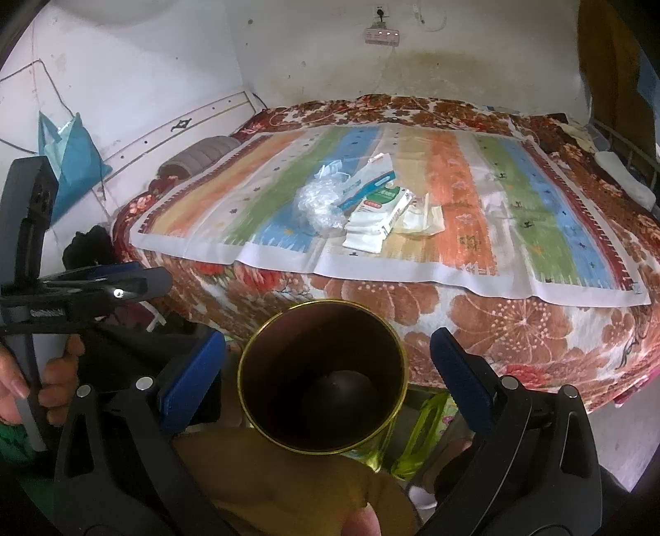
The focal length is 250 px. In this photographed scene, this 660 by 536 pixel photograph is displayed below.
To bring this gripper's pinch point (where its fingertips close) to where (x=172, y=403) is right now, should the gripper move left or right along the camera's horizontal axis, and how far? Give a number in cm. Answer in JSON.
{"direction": "left", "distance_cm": 5.2}

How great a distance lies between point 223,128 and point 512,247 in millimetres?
1527

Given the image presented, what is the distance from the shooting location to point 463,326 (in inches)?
12.68

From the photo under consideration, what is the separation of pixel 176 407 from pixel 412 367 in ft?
1.475

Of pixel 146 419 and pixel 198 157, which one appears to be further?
pixel 198 157

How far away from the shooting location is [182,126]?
105.7 centimetres

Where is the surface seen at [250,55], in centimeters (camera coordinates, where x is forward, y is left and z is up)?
(121.8, 51.6, 137.3)

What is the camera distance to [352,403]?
491 mm

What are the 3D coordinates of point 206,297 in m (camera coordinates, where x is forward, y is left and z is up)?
(0.604, 0.316, -0.096)

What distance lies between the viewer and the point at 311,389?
0.529 metres

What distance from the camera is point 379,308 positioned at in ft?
1.225

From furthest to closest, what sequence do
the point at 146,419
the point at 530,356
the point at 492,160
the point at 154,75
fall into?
the point at 154,75 → the point at 492,160 → the point at 530,356 → the point at 146,419

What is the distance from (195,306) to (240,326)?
183mm

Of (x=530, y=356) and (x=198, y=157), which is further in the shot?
(x=198, y=157)

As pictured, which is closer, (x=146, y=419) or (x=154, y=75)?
(x=146, y=419)

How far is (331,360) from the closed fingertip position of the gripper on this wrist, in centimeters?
44.1

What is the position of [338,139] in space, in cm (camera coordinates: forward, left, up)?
(88.1, -3.9, 45.5)

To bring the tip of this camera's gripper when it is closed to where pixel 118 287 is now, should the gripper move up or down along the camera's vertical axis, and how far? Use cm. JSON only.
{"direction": "up", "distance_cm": 2.2}

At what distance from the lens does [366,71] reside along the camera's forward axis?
3.620ft

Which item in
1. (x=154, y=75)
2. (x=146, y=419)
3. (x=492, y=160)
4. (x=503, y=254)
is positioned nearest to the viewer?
(x=146, y=419)

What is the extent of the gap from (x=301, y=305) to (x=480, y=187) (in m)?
0.488

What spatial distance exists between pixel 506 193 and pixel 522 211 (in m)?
0.080

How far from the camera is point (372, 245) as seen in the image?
0.393 meters

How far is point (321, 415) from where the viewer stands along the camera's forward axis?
1.547ft

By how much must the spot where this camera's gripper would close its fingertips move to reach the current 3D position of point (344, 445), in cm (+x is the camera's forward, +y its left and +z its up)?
(11.6, -1.9, -18.7)

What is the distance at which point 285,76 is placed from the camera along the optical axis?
4.200ft

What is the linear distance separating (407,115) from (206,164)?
0.954 meters
